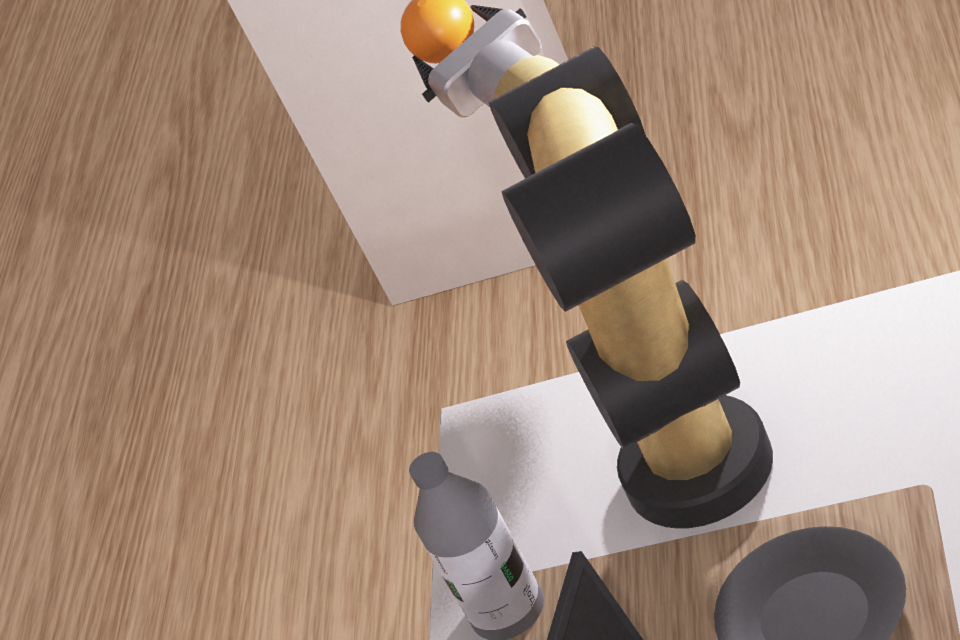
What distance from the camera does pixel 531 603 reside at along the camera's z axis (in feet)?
5.482

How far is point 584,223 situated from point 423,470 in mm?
276

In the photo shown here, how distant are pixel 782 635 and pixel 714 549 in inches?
4.84

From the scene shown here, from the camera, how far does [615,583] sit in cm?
167.8

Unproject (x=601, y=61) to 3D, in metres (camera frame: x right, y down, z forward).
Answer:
(0.112, -0.238, 1.782)

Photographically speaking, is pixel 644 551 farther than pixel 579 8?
No

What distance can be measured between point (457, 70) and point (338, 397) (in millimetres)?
1194

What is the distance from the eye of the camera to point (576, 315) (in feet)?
9.681

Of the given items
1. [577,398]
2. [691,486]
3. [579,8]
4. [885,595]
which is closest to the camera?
[885,595]

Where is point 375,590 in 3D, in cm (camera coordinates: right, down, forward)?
(-14.4, 37.4, 267.7)

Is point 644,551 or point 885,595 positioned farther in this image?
point 644,551

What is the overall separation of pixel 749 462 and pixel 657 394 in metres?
0.126

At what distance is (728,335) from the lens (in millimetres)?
1857

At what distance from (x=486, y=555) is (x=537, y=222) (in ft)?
1.073

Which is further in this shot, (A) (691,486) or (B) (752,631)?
(A) (691,486)

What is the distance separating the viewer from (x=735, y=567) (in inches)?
63.48

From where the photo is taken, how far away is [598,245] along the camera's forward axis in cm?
143.5

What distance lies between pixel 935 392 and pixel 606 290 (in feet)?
1.240

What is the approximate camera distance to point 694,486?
167.8 cm

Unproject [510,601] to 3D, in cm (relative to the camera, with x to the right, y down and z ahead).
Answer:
(2.6, 24.0, 165.2)

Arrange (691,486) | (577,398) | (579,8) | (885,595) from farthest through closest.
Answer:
(579,8) → (577,398) → (691,486) → (885,595)

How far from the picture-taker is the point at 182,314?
131.69 inches

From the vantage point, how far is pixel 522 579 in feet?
5.435
